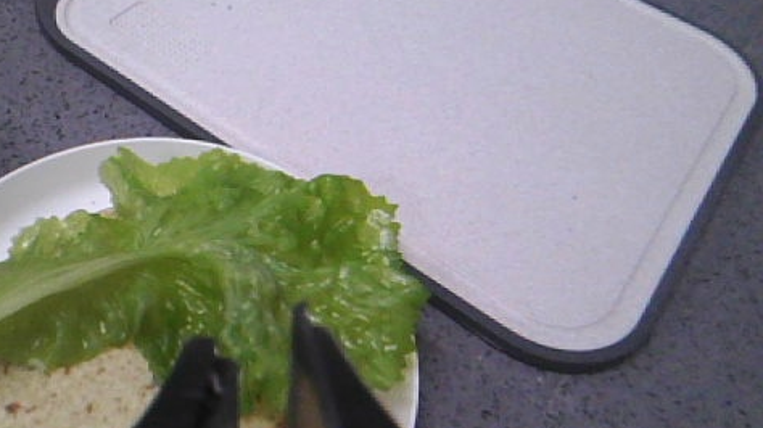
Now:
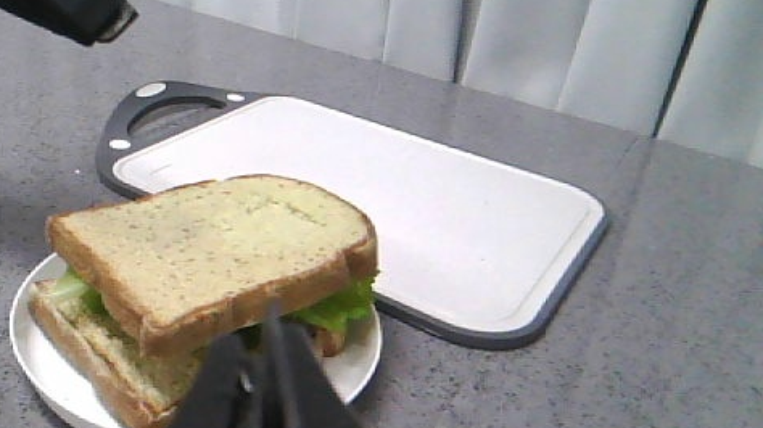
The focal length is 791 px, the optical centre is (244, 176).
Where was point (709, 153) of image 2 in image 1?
out of view
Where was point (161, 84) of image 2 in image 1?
out of view
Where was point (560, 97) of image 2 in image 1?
out of view
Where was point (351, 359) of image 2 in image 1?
hidden
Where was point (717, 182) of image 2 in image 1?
out of view
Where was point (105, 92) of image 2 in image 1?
out of view
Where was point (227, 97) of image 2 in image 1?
out of view
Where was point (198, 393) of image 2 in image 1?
on the gripper
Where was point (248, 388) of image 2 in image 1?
on the gripper
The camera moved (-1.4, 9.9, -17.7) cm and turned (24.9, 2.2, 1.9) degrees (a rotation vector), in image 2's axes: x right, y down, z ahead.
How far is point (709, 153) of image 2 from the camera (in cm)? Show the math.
In image 1: out of view, so can't triangulate
Estimated depth ≈ 71.9 cm
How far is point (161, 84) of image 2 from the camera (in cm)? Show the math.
In image 1: out of view, so can't triangulate
Estimated depth ≈ 68.3 cm
